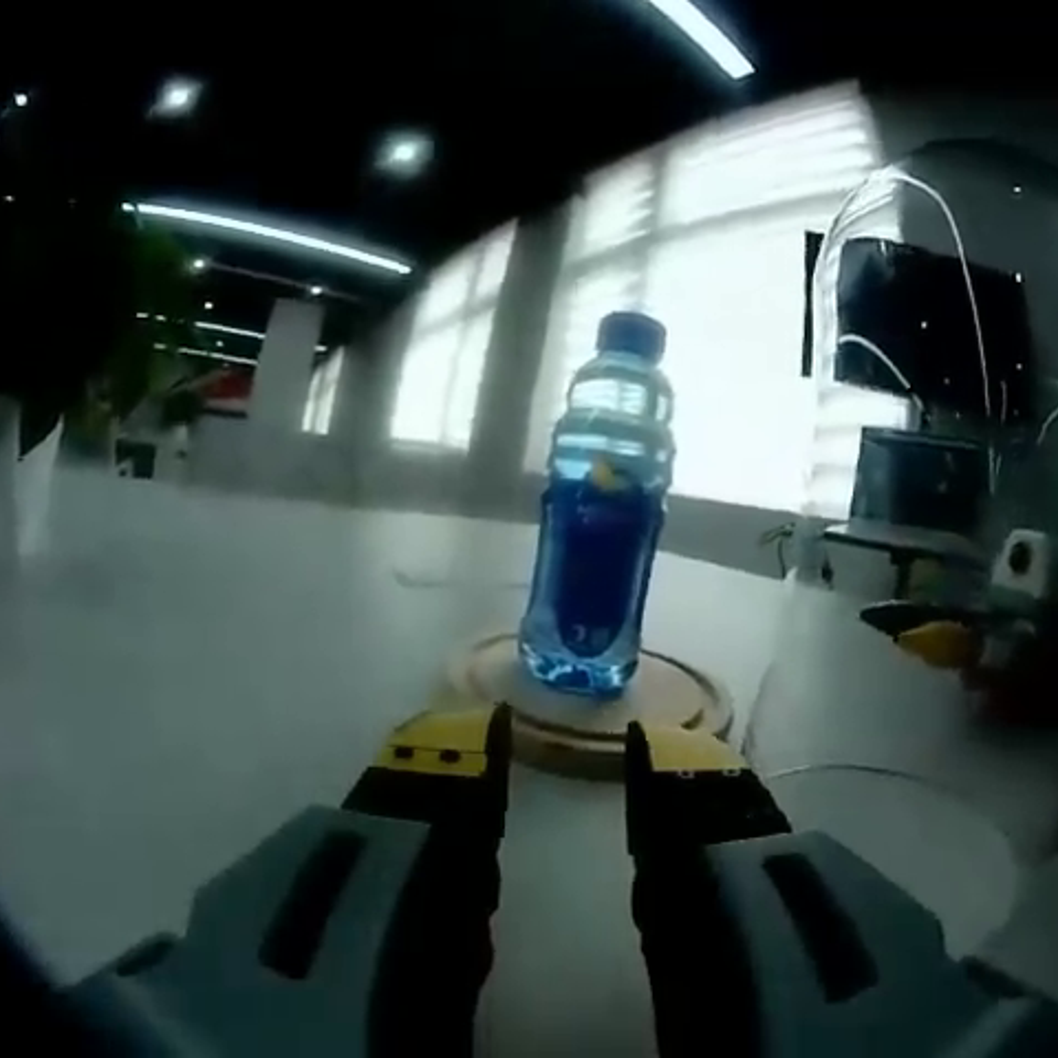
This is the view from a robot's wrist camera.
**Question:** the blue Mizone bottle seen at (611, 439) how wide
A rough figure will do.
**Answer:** It's about 0.06 m across.

